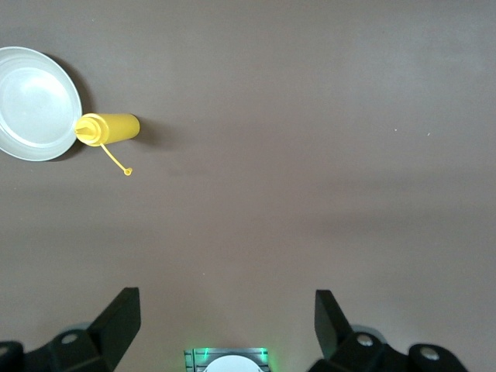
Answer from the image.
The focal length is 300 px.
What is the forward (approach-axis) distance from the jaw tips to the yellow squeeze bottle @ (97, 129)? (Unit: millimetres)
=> ~278 millimetres
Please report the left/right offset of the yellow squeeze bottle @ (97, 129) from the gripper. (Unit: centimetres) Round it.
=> left 20 centimetres
